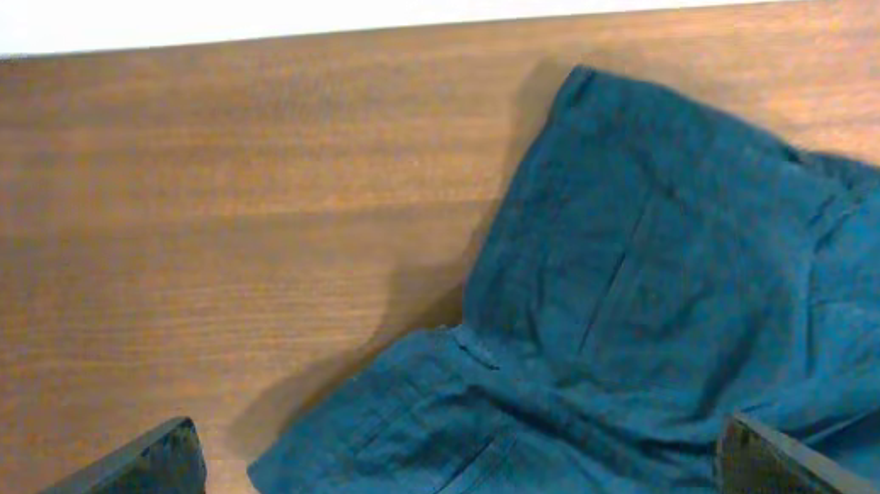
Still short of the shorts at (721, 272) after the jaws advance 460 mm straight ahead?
No
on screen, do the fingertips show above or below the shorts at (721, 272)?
Below
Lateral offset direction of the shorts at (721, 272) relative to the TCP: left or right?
Right
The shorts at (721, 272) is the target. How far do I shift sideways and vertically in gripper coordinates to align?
186 mm right and 118 mm down
